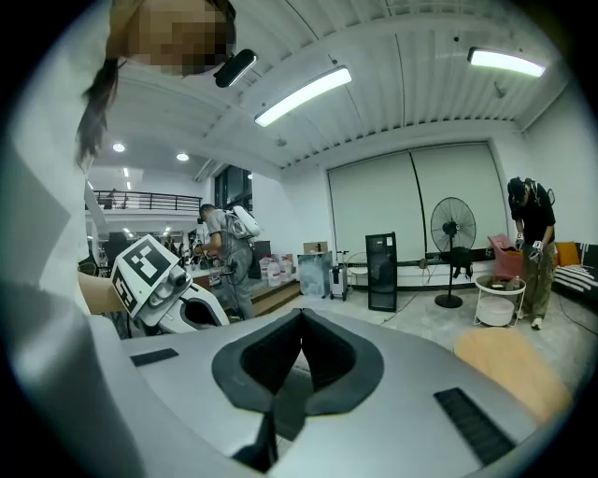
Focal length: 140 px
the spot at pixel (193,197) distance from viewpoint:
6.12 m.
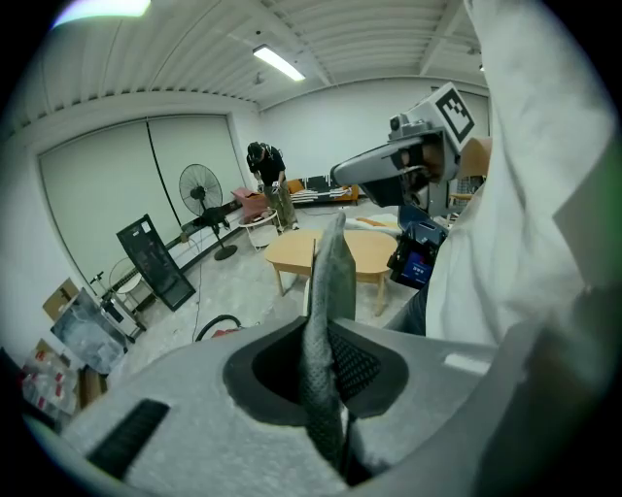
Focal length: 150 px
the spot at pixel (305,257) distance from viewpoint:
1.04 m.
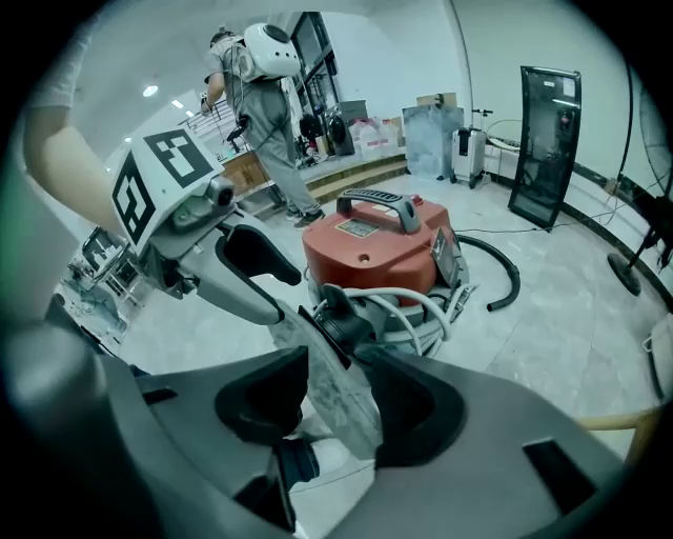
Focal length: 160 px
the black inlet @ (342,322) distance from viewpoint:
0.18 m.
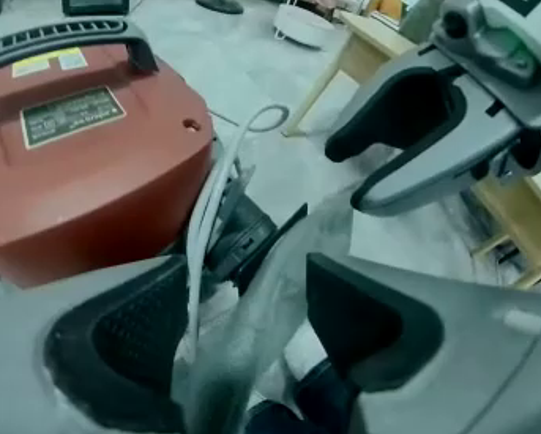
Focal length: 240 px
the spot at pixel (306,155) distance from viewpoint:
0.86 m.
